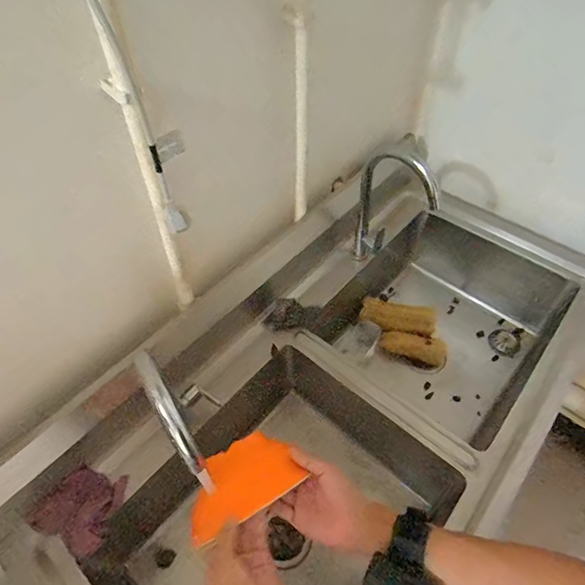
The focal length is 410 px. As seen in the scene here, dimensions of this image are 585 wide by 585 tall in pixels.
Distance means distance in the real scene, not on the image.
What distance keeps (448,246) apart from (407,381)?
1.253ft

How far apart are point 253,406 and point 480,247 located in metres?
0.694

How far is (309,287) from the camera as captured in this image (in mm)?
1012

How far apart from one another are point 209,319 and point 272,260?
0.677ft

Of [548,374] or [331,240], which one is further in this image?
[548,374]

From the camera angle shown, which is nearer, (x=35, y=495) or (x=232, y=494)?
(x=232, y=494)

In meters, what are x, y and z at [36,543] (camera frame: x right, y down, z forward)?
(-0.384, 0.377, 0.613)

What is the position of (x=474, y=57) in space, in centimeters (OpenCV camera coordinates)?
(40.4, -52.4, 91.0)

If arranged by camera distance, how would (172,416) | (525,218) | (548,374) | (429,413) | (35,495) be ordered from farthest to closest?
(548,374)
(525,218)
(429,413)
(35,495)
(172,416)

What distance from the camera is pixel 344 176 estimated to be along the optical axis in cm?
102.7

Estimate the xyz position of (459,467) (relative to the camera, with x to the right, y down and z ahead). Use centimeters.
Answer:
(28.3, 29.6, 69.2)

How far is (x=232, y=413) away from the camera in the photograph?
36.48 inches

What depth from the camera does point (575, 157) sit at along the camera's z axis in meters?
0.844

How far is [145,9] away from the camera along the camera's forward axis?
657 millimetres

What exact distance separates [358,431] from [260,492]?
44.1 cm

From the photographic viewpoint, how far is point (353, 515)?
48.1cm

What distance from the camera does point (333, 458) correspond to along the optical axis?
0.929 m

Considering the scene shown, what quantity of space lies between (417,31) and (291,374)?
841 mm

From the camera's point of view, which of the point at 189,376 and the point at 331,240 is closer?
the point at 189,376

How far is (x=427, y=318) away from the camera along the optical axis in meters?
1.073

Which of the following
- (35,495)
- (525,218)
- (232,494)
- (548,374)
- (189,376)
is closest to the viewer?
(232,494)

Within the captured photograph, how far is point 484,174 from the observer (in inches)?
42.54

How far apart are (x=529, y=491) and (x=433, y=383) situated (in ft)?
2.307
